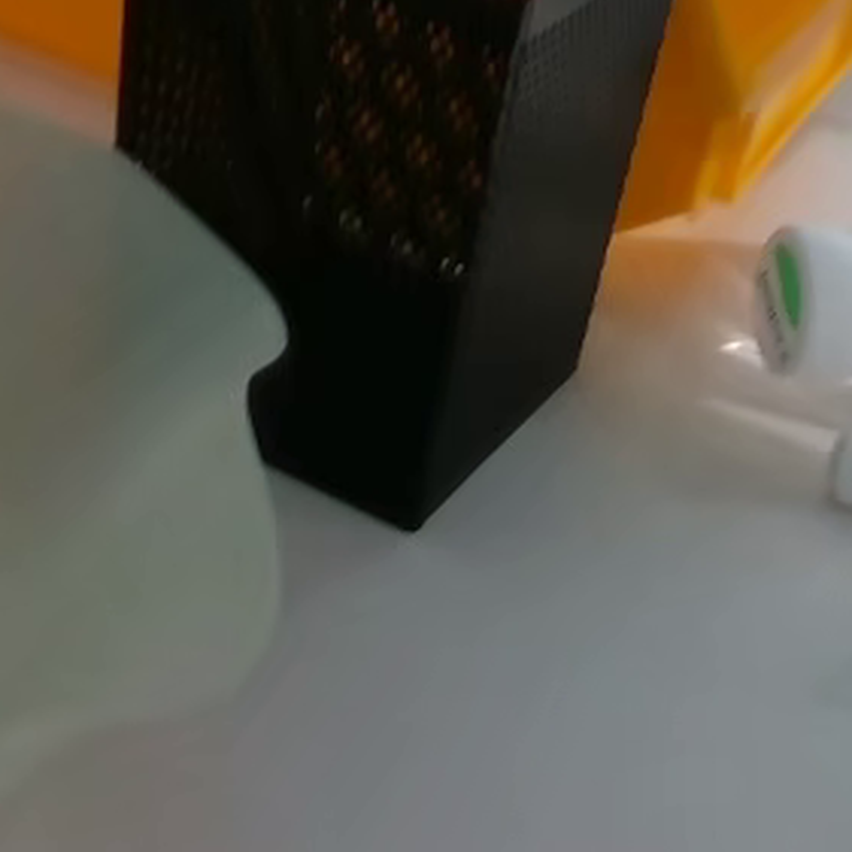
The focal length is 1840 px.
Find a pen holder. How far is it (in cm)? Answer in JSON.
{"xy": [395, 10], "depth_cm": 28.0}
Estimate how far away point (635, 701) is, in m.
0.31
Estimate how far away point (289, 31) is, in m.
0.29
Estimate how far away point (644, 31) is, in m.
0.33
